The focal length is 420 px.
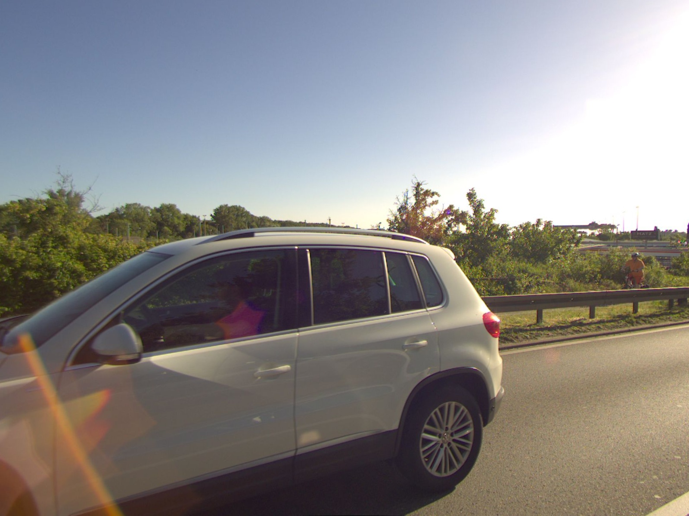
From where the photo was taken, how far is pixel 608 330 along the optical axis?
28.5ft

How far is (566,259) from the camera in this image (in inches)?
759

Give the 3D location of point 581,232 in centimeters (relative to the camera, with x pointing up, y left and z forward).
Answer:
(126, -1217, 2140)

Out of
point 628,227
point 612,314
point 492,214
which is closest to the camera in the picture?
point 612,314

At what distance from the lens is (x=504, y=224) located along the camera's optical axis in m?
17.9

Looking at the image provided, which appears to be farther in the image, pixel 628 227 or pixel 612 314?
pixel 628 227

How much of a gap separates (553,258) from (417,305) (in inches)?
662

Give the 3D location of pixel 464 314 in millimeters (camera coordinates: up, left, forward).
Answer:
(-380, -842, 2934)

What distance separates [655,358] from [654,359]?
217 millimetres

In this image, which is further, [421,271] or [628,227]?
[628,227]

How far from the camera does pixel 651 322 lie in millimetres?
9782

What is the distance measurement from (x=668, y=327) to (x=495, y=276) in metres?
8.76

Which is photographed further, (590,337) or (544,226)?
(544,226)

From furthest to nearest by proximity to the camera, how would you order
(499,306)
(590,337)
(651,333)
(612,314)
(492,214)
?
(492,214)
(612,314)
(651,333)
(590,337)
(499,306)

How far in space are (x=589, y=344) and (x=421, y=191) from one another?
965cm

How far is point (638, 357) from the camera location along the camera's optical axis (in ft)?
21.1

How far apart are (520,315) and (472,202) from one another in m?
16.4

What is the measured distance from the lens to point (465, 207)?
51.4 ft

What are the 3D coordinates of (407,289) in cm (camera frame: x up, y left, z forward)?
(-20, -41, 273)

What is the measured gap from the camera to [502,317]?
3.11 metres

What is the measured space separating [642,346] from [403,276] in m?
6.72

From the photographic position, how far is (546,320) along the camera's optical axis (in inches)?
132

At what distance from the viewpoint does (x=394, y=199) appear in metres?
16.1
